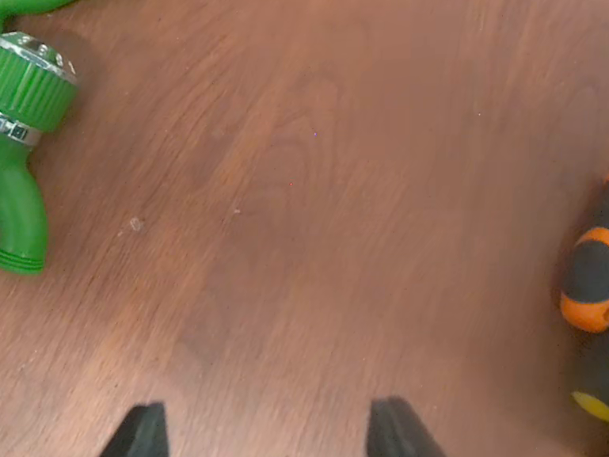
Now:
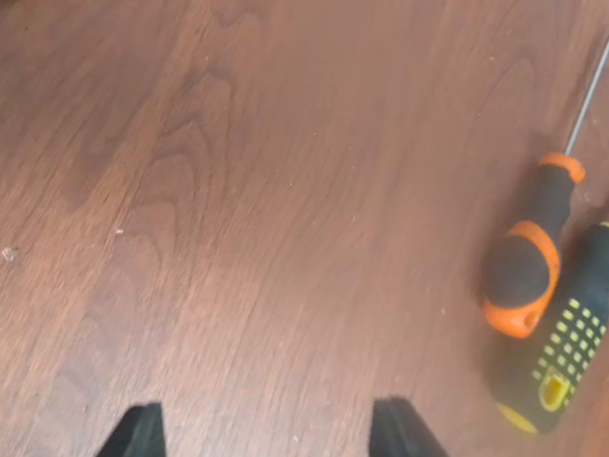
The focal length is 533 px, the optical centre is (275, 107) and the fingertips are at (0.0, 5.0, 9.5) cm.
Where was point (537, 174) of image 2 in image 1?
[606, 186]
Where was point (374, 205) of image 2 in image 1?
[461, 205]
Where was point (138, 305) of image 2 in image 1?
[251, 281]
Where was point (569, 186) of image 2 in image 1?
out of view
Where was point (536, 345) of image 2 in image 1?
out of view
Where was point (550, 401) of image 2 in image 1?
out of view
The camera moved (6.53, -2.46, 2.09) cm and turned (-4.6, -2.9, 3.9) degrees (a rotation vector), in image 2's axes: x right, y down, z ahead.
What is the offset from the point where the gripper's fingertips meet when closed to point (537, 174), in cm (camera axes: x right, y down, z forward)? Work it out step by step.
Match in image 1: (606, 186)
Lens distortion: small
Without the rotation = (606, 186) rotated by (4.6, 2.9, -3.9) degrees = (645, 120)
Parallax in x = 645 - 537 = 108 px
Pixels from centre = 645 - 275 = 370 px
Depth = (focal length · move right - pixels from centre · move ahead) / parallax = (533 · 6.53 - 370 · 2.09) / 108 = (3480.49 - 773.3) / 108 = 2707.19 / 108 = 25.1 cm
Right of the camera ≈ 12.4 cm
Down from the camera ≈ 2.9 cm
From the fingertips = (right, down, depth) - fingertips = (12.4, 2.9, 25.1) - (0.0, 5.0, 9.5) = (12.4, -2.1, 15.6) cm
Between the fingers? no
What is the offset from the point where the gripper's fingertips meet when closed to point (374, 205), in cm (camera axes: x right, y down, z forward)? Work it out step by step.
Match in image 1: (461, 205)
Lens distortion: small
Without the rotation = (461, 205) rotated by (4.6, 2.9, -3.9) degrees = (495, 149)
Parallax in x = 495 - 374 = 121 px
Pixels from centre = 495 - 275 = 220 px
Depth = (focal length · move right - pixels from centre · move ahead) / parallax = (533 · 6.53 - 220 · 2.09) / 121 = (3480.49 - 459.8) / 121 = 3020.69 / 121 = 25.0 cm
Right of the camera ≈ 4.6 cm
Down from the camera ≈ 4.3 cm
From the fingertips = (right, down, depth) - fingertips = (4.6, 4.3, 25.0) - (0.0, 5.0, 9.5) = (4.6, -0.7, 15.5) cm
Between the fingers? no
